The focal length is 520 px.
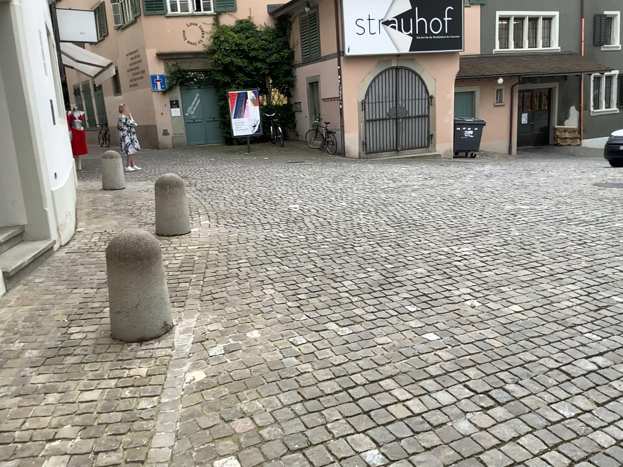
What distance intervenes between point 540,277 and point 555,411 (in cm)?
206

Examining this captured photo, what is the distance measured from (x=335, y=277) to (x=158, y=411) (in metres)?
2.16

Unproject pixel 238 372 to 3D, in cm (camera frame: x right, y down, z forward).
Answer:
(-38, 77, 288)

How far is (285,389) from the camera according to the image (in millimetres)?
2697

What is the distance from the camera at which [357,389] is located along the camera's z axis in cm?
268

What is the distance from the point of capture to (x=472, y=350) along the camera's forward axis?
10.1ft

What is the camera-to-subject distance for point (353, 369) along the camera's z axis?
288 cm

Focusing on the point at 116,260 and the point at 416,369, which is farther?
the point at 116,260

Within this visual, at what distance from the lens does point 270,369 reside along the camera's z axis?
2.90 m

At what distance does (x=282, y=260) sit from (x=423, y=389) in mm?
2409

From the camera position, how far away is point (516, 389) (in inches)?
105

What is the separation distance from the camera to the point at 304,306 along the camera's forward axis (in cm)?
380

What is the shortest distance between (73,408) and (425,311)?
2315 millimetres

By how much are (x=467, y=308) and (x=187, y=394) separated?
2.07 metres

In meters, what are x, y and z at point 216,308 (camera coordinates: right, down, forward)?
(-0.65, 0.55, 3.80)

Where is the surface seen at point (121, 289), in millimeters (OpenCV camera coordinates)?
(-1178, 356, 3320)

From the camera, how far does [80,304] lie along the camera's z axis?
3939 millimetres

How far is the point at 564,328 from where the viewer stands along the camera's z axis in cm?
336

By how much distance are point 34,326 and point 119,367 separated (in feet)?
3.23
